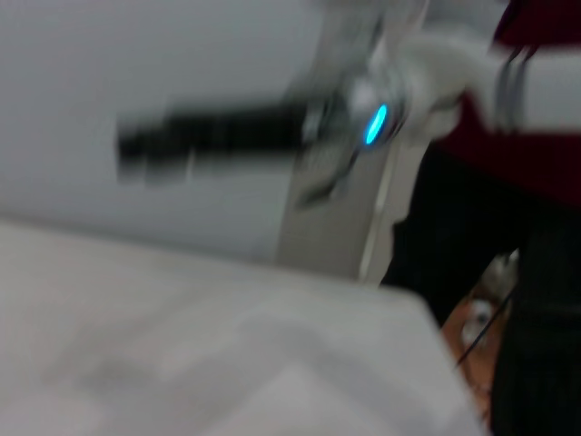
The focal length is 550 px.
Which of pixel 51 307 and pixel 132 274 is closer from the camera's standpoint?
pixel 51 307

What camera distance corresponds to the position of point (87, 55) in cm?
65.9

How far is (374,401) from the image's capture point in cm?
51.0

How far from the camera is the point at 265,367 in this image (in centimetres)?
52.7

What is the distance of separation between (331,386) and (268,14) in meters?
0.43

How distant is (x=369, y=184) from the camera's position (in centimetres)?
175.0

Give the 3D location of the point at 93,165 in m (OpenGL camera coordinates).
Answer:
(-0.243, 0.070, -0.706)

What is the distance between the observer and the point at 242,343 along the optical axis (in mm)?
562

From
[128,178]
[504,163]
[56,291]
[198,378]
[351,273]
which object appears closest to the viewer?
[198,378]

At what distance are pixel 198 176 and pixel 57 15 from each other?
24.4 centimetres

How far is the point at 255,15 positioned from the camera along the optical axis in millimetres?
663

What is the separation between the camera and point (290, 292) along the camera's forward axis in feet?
2.30

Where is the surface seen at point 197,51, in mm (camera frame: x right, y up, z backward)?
(-105, 204, -669)

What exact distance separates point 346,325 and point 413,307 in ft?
0.42

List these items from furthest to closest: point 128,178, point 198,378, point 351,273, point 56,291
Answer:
point 351,273
point 128,178
point 56,291
point 198,378

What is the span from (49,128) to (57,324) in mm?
269

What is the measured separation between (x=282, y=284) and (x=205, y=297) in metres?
0.12

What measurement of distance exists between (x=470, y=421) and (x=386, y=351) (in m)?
0.12

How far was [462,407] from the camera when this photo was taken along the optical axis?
20.61 inches

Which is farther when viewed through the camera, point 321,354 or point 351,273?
point 351,273

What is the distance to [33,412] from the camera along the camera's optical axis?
41.8 centimetres

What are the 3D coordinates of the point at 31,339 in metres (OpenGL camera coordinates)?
(-0.230, -0.108, -0.507)

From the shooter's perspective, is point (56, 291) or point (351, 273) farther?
point (351, 273)
